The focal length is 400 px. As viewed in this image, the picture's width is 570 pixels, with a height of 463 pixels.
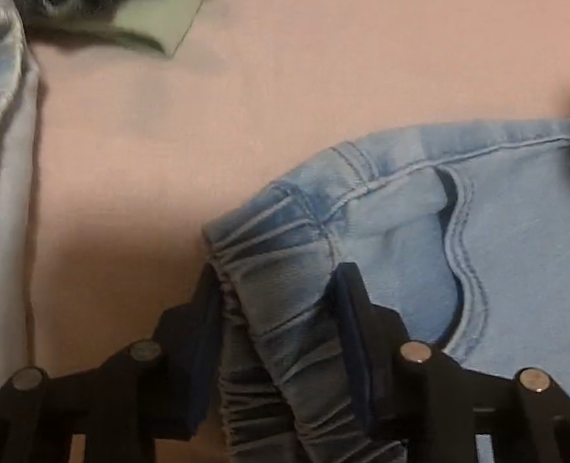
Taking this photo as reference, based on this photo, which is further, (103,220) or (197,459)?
(103,220)

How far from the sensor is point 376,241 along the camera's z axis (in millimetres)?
123

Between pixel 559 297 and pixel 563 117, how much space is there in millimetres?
112

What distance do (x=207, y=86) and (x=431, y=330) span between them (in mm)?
122

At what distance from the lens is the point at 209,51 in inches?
6.28

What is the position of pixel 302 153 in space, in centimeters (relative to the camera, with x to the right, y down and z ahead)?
(0.6, -2.9, 14.9)

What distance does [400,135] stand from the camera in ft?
0.462

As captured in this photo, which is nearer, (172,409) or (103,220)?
(172,409)

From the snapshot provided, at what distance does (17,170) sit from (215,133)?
73 mm

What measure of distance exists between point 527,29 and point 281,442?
0.271 m

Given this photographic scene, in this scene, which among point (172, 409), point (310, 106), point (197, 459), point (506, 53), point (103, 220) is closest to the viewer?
point (172, 409)

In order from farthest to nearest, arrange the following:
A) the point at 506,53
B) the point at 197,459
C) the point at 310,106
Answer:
the point at 506,53
the point at 310,106
the point at 197,459

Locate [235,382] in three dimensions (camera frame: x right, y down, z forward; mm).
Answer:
(-13, 41, 103)

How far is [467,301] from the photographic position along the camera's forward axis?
0.124 meters

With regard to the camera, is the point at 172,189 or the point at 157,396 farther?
the point at 172,189

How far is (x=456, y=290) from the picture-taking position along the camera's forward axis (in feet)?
0.408

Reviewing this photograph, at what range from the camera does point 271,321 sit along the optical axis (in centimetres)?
10.4

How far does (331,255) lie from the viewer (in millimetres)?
113

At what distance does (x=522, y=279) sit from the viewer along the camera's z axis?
13.2 cm

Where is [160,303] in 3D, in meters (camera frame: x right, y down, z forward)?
(-0.038, 0.023, 0.121)

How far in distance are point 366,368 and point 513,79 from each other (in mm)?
190

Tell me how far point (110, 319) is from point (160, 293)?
18mm

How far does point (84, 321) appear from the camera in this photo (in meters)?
0.114
